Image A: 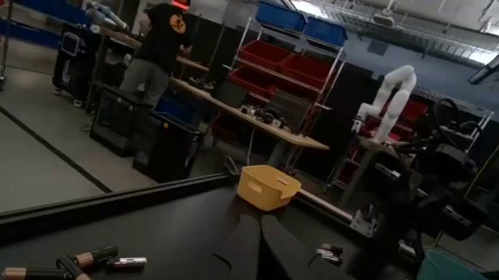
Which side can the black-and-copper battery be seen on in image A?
left
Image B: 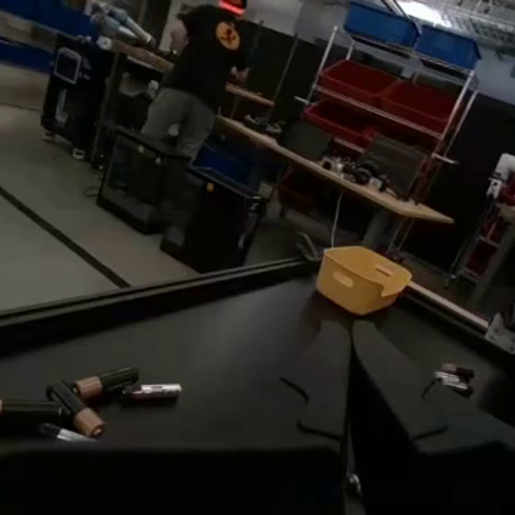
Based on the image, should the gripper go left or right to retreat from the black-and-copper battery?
right
